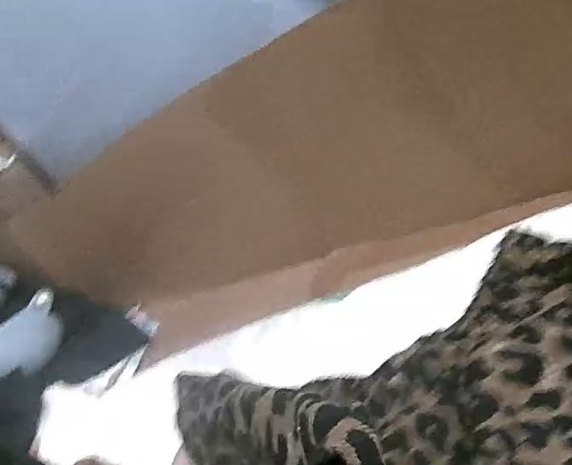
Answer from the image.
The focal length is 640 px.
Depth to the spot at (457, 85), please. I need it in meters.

Roughly 0.457 meters.

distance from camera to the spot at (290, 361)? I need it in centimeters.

Roughly 52.0 centimeters.

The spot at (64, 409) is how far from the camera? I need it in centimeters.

Roughly 68.0 centimeters.

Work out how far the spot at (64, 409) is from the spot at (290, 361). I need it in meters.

Roughly 0.318 meters.

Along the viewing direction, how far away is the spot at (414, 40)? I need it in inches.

Roughly 17.6 inches.

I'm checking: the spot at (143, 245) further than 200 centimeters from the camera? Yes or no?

No.

